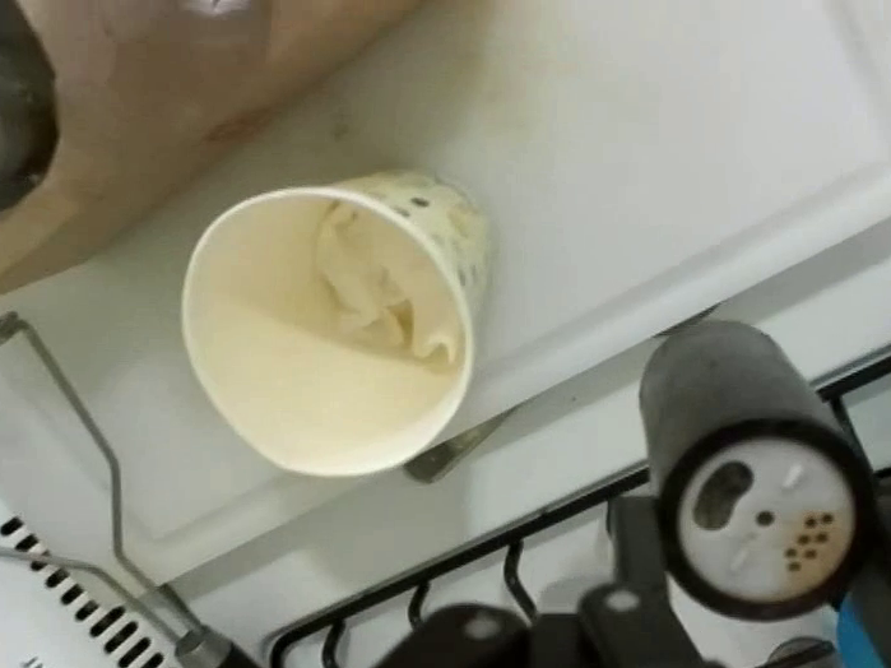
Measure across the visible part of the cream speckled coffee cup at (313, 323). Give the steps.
Real span ≈ 8.5 cm
Edges: (181, 323), (479, 323)
Span in the image = 479 - 181 = 298 px
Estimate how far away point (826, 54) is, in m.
0.33
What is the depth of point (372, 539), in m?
0.48
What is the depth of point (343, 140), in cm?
35.3
